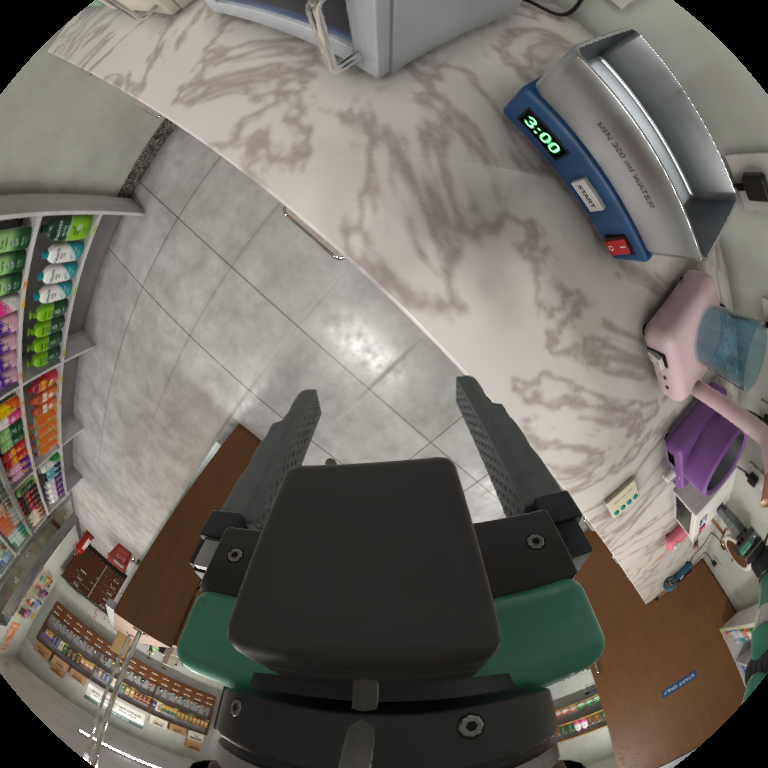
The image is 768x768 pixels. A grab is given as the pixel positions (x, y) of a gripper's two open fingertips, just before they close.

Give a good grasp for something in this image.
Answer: [[602, 508], [638, 481]]

